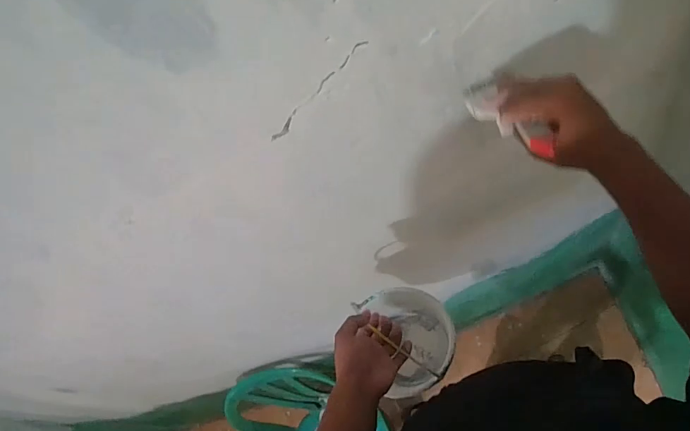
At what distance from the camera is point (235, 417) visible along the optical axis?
133.5cm

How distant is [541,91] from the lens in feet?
1.153

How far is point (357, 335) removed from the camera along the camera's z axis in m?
0.550

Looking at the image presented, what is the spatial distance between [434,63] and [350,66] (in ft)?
0.294

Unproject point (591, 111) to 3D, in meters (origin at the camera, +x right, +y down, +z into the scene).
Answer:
(0.219, -0.090, 0.334)

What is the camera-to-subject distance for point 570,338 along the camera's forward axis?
167.6 centimetres

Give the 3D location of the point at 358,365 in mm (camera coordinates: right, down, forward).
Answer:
(14, 183, 508)

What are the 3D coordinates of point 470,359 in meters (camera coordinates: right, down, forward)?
(0.521, 0.619, 1.728)

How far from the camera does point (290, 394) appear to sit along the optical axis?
141.4cm

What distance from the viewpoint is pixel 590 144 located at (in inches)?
13.11

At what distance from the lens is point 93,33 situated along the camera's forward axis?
0.869 feet

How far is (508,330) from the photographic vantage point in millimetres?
1940

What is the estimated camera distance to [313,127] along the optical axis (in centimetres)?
44.6
